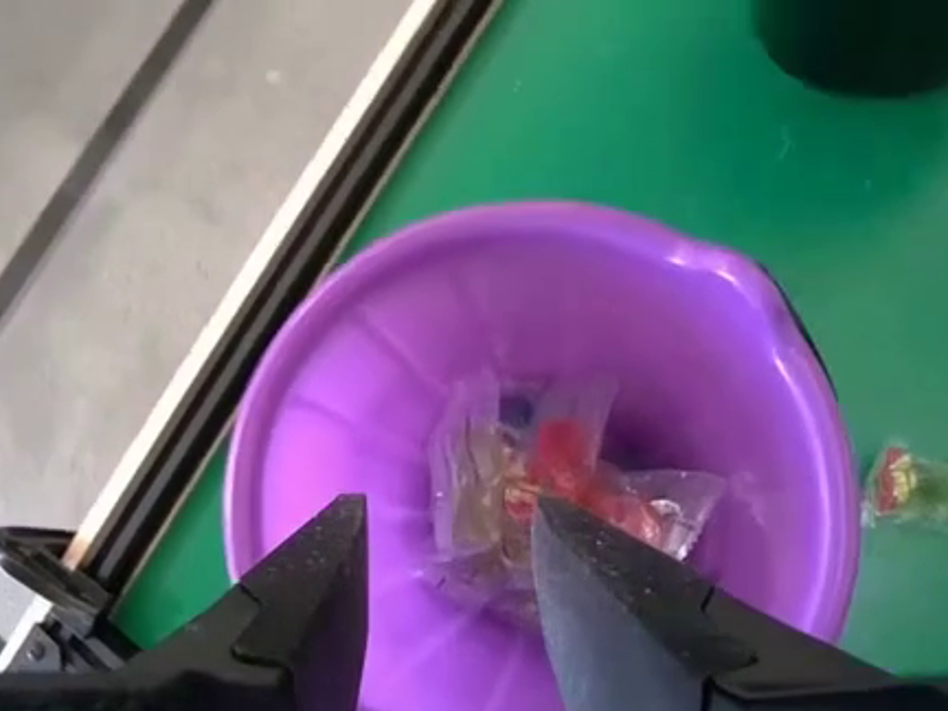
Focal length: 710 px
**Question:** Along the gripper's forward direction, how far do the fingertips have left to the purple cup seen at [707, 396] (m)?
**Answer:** 0.115 m along the approach axis.

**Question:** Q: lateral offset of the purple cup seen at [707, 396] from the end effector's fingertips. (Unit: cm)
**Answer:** 9.0 cm to the right or so.

